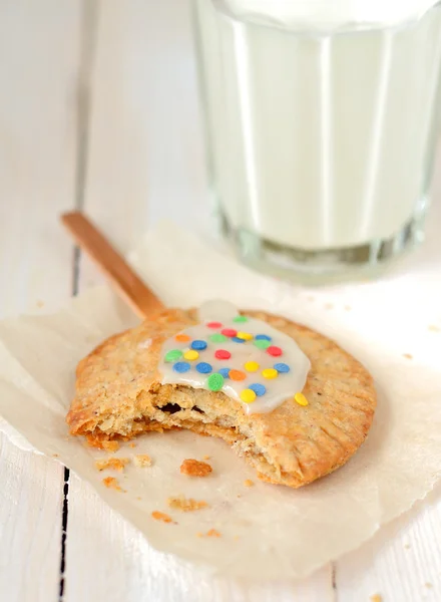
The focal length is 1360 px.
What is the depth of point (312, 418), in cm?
35.6
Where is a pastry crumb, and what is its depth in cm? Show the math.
Position in the image: (186, 504)
Edge pixels: (167, 502), (207, 506)
Span in the image = √((207 − 167)² + (506 − 502)²) = 40 px
True span ≈ 1.0 cm
Depth = focal length × true span / span in the image = 1360 × 1.0 / 40 = 34.0 cm
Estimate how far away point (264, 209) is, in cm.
42.7
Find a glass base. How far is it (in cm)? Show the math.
Position in the image: (324, 257)
Edge pixels: (238, 255), (422, 239)
Span in the image = √((422 − 238)² + (255 − 239)²) = 185 px
True span ≈ 5.9 cm
Depth = focal length × true span / span in the image = 1360 × 5.9 / 185 = 43.4 cm
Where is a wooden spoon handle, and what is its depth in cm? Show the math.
Position in the image: (112, 265)
Edge pixels: (66, 213), (152, 312)
Span in the image = √((152 − 66)² + (312 − 213)²) = 131 px
True span ≈ 4.2 cm
Depth = focal length × true span / span in the image = 1360 × 4.2 / 131 = 43.6 cm
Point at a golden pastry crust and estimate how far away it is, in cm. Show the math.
Position in the image: (217, 414)
Edge pixels: (76, 381), (371, 420)
Span in the image = √((371 − 76)² + (420 − 381)²) = 298 px
True span ≈ 7.9 cm
Depth = focal length × true span / span in the image = 1360 × 7.9 / 298 = 36.1 cm
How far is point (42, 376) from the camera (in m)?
0.382
